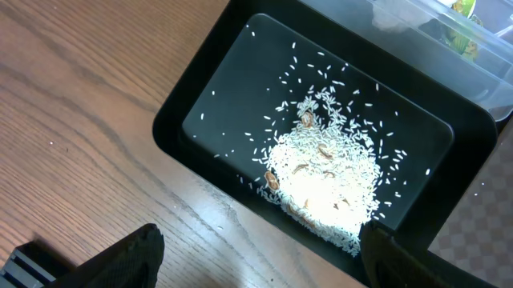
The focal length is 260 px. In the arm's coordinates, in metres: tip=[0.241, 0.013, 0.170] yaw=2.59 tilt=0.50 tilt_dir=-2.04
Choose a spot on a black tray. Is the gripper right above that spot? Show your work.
Black tray: pixel (444, 112)
Spot straight below the gripper: (264, 184)
Offset right in the image ≈ 0.176 m
Offset up in the image ≈ 0.074 m
Image right, in the arm's axes = (cos(yaw), sin(yaw)) = (cos(2.59), sin(2.59)) = (-0.852, 0.524)
Image up, in the arm's axes = (-sin(yaw), cos(yaw)) = (-0.524, -0.852)
Move = offset right × image right + offset up × image up = 0.176 × (-0.852, 0.524) + 0.074 × (-0.524, -0.852) = (-0.189, 0.029) m
New position = tip + move = (0.241, 0.013) + (-0.189, 0.029) = (0.052, 0.042) m
Distance to move = √((-0.189)² + 0.029²) = 0.191 m
Lined up (within 0.02 m)? 0.191 ≥ 0.02, so no
